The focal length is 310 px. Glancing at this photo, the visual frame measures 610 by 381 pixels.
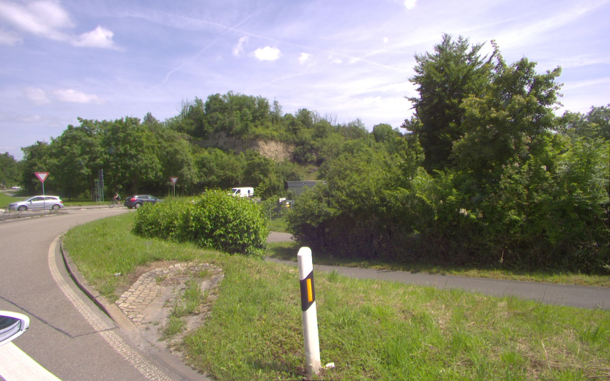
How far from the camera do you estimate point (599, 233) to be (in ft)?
29.7

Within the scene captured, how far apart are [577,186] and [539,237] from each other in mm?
1720

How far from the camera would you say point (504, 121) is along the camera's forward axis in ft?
33.9

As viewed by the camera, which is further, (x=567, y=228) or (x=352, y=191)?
(x=352, y=191)

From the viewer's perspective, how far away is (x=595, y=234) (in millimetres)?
8945

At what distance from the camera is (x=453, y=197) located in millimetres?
10767

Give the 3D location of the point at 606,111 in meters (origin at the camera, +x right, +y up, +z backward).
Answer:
(75.38, 20.42, -78.02)

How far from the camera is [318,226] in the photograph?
14957mm

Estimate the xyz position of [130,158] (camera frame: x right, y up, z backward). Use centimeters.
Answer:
(-2705, 562, -4823)

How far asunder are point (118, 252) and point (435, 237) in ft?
32.7

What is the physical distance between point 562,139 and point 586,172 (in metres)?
1.77

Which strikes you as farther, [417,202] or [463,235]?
[417,202]

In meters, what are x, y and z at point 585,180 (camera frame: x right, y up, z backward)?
(8.67, 0.48, -9.64)

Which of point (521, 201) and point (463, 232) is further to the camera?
point (463, 232)

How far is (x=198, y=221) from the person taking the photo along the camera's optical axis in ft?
27.3

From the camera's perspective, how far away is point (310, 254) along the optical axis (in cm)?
1504

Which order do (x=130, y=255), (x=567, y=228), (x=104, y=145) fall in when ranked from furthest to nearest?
(x=104, y=145) > (x=567, y=228) > (x=130, y=255)

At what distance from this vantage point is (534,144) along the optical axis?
1121 cm

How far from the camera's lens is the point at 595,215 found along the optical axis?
896cm

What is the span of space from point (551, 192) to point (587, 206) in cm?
112

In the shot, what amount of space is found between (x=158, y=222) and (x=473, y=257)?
11222mm

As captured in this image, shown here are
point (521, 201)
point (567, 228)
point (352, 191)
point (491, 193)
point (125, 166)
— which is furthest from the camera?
point (125, 166)

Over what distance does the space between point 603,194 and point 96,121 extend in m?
58.4
